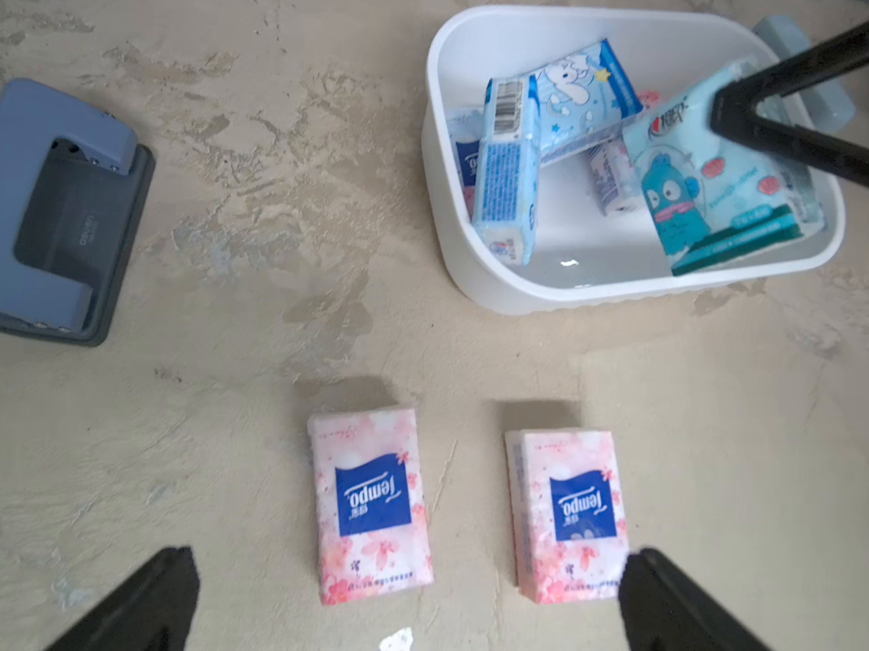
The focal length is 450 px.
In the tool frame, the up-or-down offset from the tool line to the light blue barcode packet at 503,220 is 31mm up.
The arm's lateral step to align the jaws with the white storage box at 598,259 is 119mm right.
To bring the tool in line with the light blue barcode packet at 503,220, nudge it right.
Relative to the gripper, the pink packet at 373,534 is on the left.
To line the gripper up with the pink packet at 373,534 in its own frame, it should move 17mm left and 80mm down.
